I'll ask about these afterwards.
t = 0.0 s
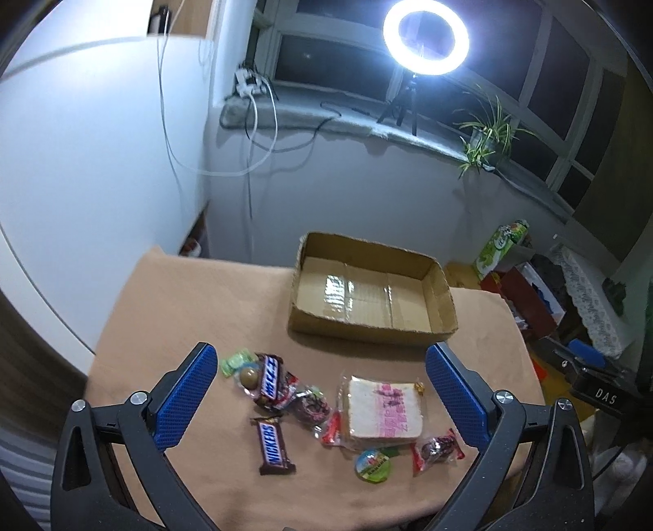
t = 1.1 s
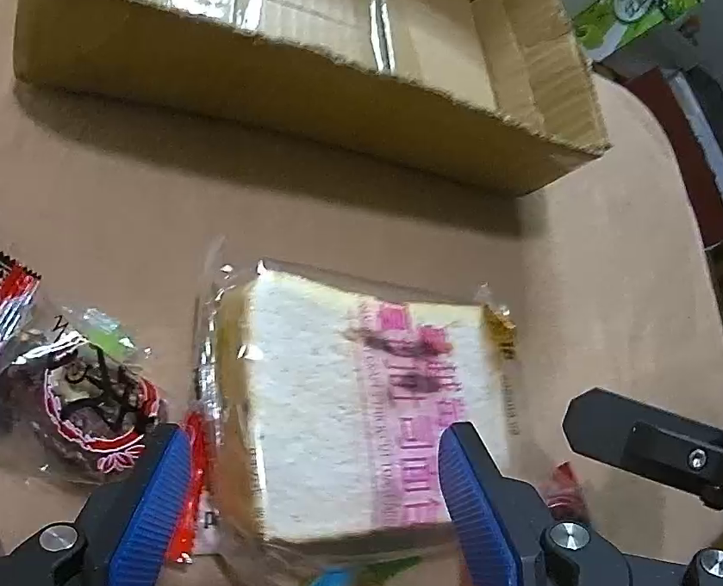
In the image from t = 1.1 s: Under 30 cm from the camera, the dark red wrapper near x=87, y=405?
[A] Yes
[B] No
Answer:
A
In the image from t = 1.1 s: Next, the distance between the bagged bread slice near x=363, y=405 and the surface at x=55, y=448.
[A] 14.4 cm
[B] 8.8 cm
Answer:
B
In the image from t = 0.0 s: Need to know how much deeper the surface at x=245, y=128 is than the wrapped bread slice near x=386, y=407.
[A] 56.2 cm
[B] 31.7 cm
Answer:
B
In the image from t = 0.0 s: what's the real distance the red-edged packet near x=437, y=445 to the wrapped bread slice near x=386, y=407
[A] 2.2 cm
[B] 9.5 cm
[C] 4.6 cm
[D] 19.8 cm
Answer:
B
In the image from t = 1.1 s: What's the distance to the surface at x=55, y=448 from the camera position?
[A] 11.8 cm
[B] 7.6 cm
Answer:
A
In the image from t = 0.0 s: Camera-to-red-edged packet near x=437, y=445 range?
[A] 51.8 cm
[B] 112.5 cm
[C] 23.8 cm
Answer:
C
